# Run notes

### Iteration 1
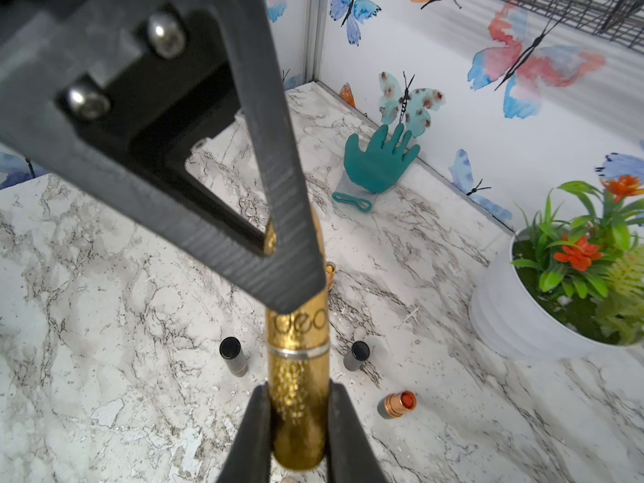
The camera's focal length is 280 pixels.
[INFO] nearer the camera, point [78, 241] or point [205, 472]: Point [205, 472].
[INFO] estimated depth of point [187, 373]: 30.0 centimetres.
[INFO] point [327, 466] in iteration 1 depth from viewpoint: 7.7 centimetres.

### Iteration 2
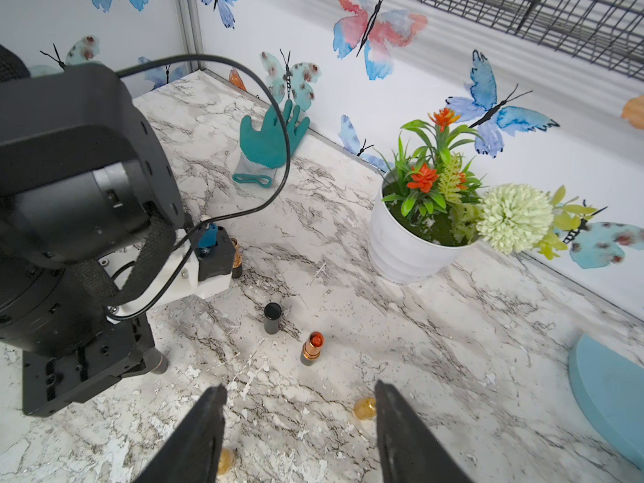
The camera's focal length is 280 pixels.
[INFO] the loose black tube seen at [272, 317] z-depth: 30.4 centimetres.
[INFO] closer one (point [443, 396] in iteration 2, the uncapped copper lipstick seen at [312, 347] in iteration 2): The uncapped copper lipstick seen at [312, 347] in iteration 2.
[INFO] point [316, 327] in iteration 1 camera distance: 7.7 centimetres.
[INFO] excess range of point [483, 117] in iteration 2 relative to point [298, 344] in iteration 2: 10.0 centimetres.
